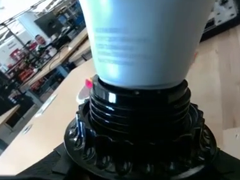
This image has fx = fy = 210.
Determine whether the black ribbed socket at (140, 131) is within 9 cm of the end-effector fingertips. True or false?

true

